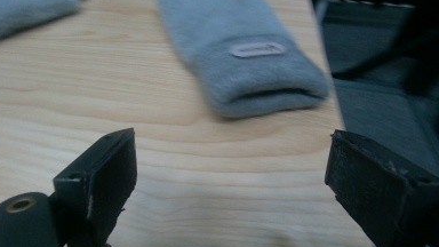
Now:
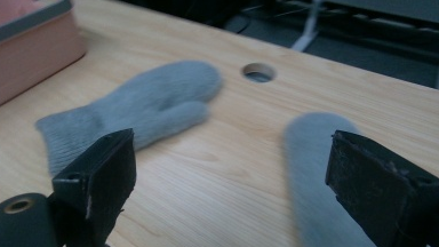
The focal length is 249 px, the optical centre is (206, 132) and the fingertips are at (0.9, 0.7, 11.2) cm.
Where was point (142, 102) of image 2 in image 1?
out of view
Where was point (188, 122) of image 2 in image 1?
[54, 8]
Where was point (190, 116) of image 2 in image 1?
[55, 0]
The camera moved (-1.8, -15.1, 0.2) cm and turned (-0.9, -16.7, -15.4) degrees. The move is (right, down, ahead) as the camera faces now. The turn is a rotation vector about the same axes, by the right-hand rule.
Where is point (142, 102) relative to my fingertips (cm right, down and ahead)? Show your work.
In image 1: out of view, so can't triangulate
Estimated depth ≈ 29.0 cm
Right of the camera = (x − centre x) × depth / focal length = (142 − 206) × 29.0 / 249 = -7.5 cm
Down from the camera = (y − centre y) × depth / focal length = (102 − 132) × 29.0 / 249 = -3.5 cm
From the fingertips = (right, down, depth) − fingertips = (-7.5, -3.5, 29.0) − (0.9, 0.7, 11.2) = (-8.4, -4.2, 17.8) cm
Would the fingertips close on that exact spot? no
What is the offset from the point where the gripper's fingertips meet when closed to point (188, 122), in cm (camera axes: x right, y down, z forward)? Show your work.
In image 1: (54, 8)
Lens distortion: small
Without the rotation = (54, 8) rotated by (0.9, 16.7, 15.4) degrees = (173, -7)
Parallax in y = -7 − 122 = -129 px
Pixels from centre = -7 − 132 = -139 px
Depth = (focal length × move down − pixels from centre × move ahead) / parallax = (249 × (-15.1) − (-139) × 0.2) / (-129) = (-3759.9 − (-27.8)) / (-129) = -3732.1 / (-129) = 28.9 cm
Right of the camera = (x − centre x) × depth / focal length = (188 − 206) × 28.9 / 249 = -2.1 cm
Down from the camera = (y − centre y) × depth / focal length = (122 − 132) × 28.9 / 249 = -1.2 cm
From the fingertips = (right, down, depth) − fingertips = (-2.1, -1.2, 28.9) − (0.9, 0.7, 11.2) = (-3.0, -1.9, 17.7) cm
Would the fingertips close on that exact spot? no
